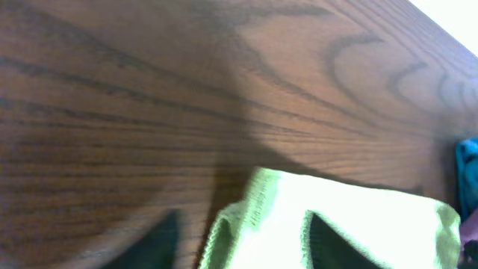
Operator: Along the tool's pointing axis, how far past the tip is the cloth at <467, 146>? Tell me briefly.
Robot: Roughly 23.1 cm ahead of the tips.
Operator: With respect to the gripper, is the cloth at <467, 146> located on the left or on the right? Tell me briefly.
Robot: right
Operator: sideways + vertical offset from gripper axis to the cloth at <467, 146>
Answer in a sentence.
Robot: The gripper should go 32.4 cm to the right and 9.5 cm down.
